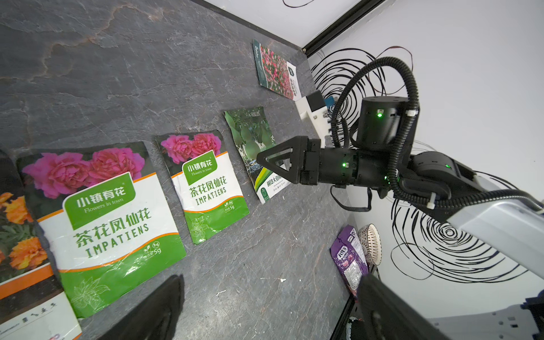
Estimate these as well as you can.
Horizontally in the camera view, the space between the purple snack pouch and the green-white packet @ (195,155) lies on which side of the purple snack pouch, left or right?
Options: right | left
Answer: left
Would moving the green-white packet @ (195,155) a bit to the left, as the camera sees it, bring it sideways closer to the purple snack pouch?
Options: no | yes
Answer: no
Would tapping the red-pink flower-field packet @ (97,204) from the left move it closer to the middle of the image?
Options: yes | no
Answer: yes
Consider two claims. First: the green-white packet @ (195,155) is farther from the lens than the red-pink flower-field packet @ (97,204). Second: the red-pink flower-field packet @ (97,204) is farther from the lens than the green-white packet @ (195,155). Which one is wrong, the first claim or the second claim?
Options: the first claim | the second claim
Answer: the second claim
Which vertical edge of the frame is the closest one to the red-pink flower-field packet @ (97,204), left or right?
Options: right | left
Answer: left
